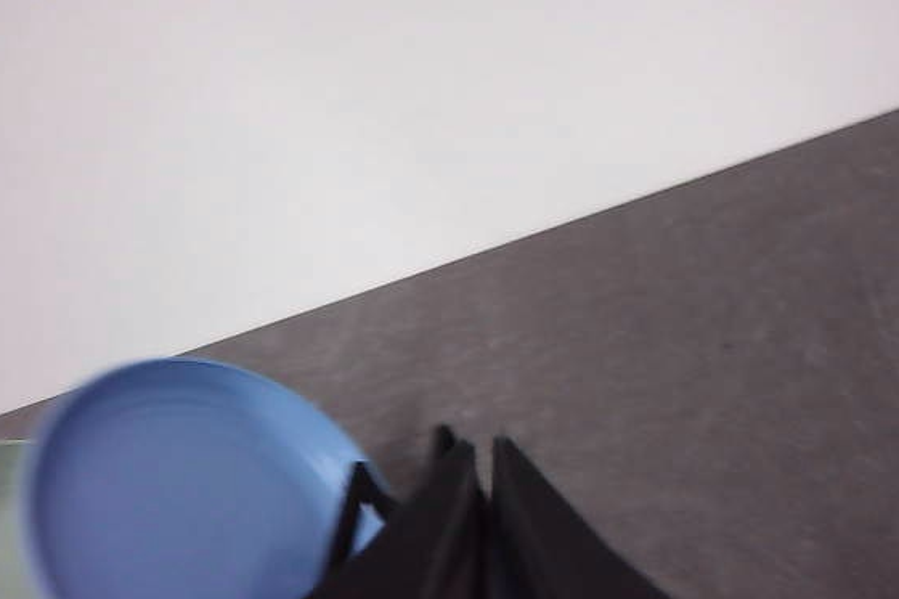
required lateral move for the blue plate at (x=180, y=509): left
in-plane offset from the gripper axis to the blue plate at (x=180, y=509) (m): 0.147 to the left, 0.157 down
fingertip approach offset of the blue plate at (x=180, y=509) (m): 0.190
